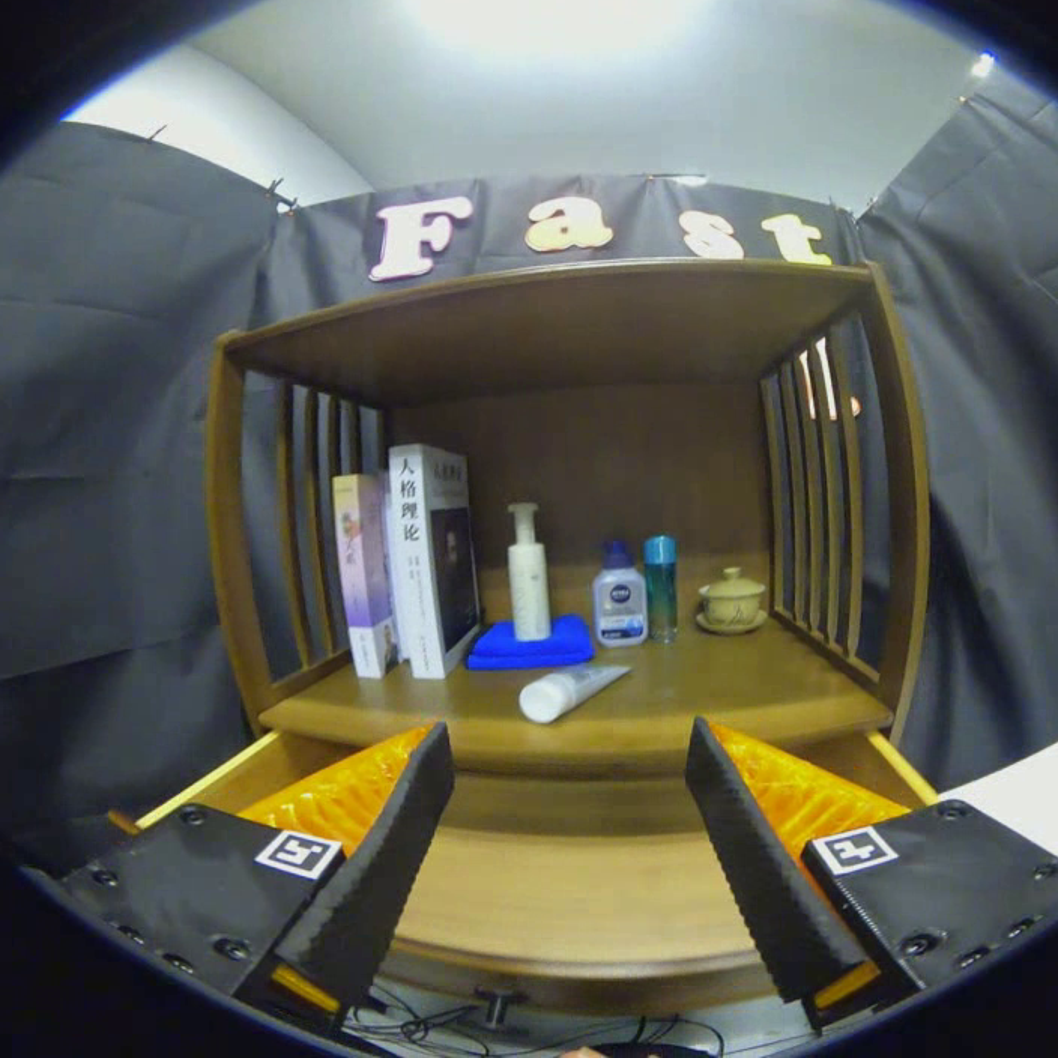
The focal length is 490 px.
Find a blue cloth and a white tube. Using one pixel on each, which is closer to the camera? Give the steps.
Blue cloth: at (501, 654), depth ≈ 45.9 cm
White tube: at (555, 695), depth ≈ 34.5 cm
Compare the depths: 34.5 < 45.9
Answer: white tube
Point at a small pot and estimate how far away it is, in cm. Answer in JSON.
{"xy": [728, 597], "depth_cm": 50.1}
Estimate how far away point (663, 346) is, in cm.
46.4
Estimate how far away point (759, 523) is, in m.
0.58
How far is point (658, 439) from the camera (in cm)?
59.0
